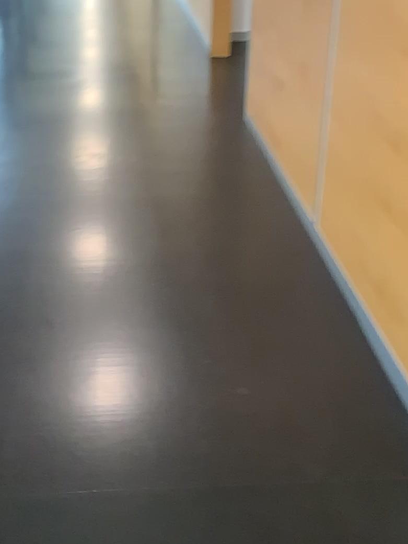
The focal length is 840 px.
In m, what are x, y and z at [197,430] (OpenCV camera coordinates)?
(-0.02, 0.44, 2.44)

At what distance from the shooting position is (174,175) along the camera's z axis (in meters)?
4.11

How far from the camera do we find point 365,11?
267cm

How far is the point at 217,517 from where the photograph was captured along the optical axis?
2.15 m

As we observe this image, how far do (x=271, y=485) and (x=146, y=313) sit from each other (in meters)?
0.92

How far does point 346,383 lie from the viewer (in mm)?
2659

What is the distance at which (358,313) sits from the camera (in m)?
2.97

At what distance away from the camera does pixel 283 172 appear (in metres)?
3.98

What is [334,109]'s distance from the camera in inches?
122

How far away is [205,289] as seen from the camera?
3156 millimetres

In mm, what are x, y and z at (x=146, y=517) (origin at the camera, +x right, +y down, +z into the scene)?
(-143, 598, 2136)

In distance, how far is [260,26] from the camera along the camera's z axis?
415 centimetres

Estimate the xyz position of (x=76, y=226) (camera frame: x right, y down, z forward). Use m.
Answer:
(-0.55, -0.19, 3.58)
